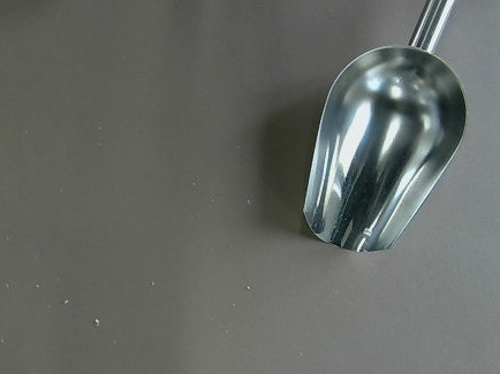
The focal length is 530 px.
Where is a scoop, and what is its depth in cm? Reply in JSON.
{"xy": [391, 129], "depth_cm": 39.3}
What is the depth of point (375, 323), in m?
0.396
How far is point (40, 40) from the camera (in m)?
0.413
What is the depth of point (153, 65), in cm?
41.2
